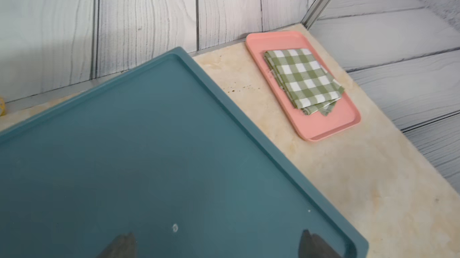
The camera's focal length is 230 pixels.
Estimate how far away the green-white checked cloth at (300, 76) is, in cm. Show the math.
Real size ≈ 19.3 cm
Edges: (277, 50), (330, 110)
Apparent size = sqrt((330 - 277)^2 + (110 - 50)^2) = 80 px
Depth = focal length * real size / apparent size = 230 * 19.3 / 80 = 55.5 cm
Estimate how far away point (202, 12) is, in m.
0.461
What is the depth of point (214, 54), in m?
0.537
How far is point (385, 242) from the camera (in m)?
0.431
